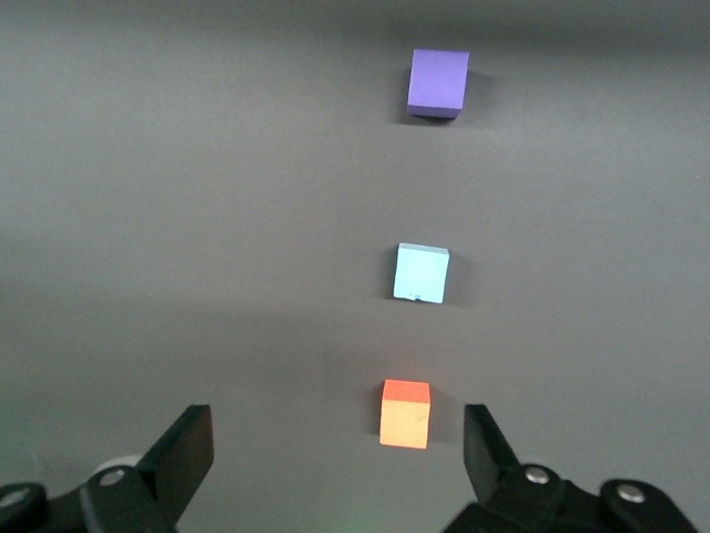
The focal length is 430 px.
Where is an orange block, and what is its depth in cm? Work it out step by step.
Position in the image: (405, 399)
Opposite edges: (402, 447), (407, 383)
Apparent size = √((407 − 402)² + (447 − 383)²) = 64 px
Real size ≈ 8.2 cm
Distance from the camera = focal length × real size / apparent size = 430 × 8.2 / 64 = 55.1 cm
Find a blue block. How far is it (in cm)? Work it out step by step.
Position in the image: (419, 277)
Opposite edges: (417, 298), (424, 245)
Apparent size = √((424 − 417)² + (298 − 245)²) = 53 px
Real size ≈ 6.5 cm
Distance from the camera = focal length × real size / apparent size = 430 × 6.5 / 53 = 52.7 cm
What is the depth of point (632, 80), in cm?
50.2
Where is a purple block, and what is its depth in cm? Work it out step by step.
Position in the image: (437, 82)
Opposite edges: (411, 80), (465, 86)
Apparent size = √((465 − 411)² + (86 − 80)²) = 54 px
Real size ≈ 6.1 cm
Distance from the camera = focal length × real size / apparent size = 430 × 6.1 / 54 = 48.6 cm
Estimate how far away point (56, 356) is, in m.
0.657
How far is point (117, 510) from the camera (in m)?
0.095
